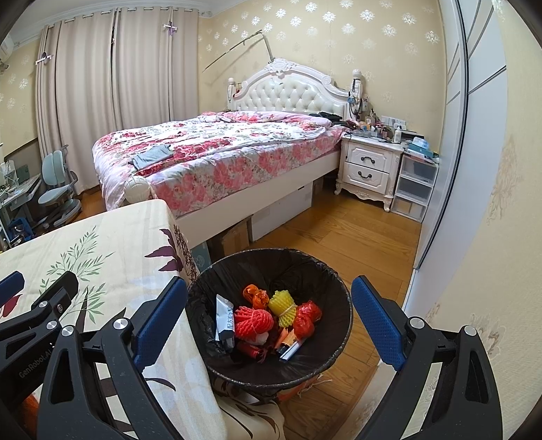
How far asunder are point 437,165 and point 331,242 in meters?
1.057

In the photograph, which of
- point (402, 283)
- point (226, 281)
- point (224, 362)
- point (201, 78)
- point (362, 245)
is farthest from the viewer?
point (201, 78)

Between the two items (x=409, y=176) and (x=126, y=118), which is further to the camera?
(x=126, y=118)

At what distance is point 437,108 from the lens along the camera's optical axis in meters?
1.291

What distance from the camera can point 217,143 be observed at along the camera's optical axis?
3.107ft

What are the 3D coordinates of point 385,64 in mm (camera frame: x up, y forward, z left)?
(1463, 1409, -1075)

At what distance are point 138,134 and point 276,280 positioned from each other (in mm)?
2017

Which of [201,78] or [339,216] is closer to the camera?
[339,216]

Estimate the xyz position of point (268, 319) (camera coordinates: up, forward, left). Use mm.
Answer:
(-171, 342, 4)

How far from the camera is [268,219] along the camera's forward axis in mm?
1350

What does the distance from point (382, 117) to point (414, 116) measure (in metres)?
0.326

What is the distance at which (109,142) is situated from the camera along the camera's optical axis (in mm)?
1391

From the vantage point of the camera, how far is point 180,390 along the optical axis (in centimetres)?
14.3

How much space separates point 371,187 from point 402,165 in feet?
1.104

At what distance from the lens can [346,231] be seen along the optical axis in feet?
4.645

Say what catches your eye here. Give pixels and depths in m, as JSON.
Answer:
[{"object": "trash bin", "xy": [339, 330], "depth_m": 0.280}]

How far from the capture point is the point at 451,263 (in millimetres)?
445

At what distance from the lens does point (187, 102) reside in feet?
9.046
